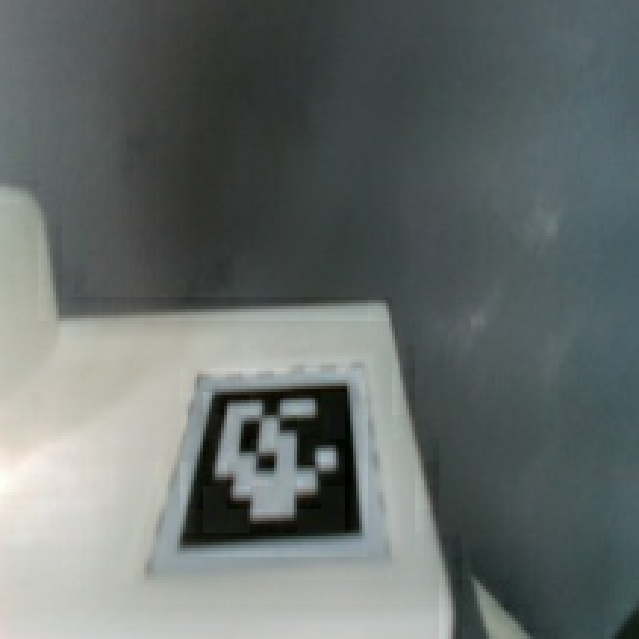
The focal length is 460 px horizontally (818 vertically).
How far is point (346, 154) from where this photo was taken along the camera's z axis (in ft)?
0.46

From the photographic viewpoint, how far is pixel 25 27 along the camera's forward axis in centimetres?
12.4

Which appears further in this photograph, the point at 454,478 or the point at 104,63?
the point at 454,478

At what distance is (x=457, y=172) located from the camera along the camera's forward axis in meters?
0.14

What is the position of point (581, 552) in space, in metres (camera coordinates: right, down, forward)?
(0.104, 0.052, 0.184)

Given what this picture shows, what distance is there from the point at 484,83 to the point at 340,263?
52 millimetres

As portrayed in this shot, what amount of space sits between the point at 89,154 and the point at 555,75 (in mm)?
136

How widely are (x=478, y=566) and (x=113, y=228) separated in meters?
0.15

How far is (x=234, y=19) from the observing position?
128mm

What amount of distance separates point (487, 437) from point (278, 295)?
0.268 feet

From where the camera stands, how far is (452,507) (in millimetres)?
175

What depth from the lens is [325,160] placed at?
0.14 m

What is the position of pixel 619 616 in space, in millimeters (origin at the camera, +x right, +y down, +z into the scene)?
(126, 70, 194)

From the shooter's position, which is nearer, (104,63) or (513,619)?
(104,63)

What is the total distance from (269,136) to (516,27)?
0.07m

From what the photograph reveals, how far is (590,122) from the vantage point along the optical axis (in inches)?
5.62

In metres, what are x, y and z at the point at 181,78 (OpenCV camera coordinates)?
(-0.038, -0.038, 0.130)

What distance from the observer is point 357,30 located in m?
0.13

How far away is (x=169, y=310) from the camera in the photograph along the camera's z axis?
147mm

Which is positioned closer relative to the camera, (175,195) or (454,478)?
(175,195)

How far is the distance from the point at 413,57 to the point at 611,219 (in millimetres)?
74
